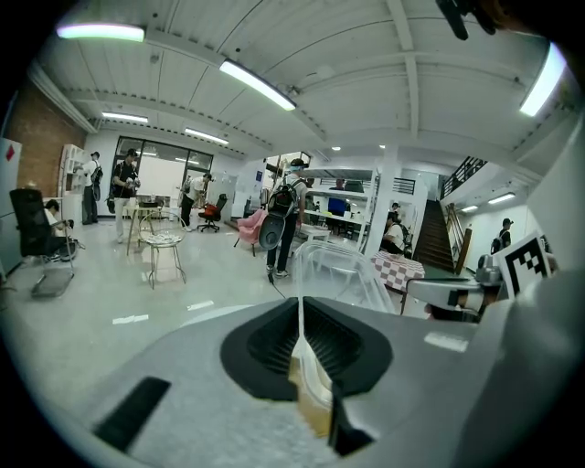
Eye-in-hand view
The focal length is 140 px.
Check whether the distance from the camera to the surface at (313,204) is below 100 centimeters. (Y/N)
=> N.
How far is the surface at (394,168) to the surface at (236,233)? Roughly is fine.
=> Approximately 397 centimeters.
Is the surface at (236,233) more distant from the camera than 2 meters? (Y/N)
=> Y.
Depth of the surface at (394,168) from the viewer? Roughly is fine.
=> Approximately 207 centimeters.
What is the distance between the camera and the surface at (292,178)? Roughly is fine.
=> Approximately 184 centimeters.
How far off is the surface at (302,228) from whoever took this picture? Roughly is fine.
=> Approximately 212 centimeters.
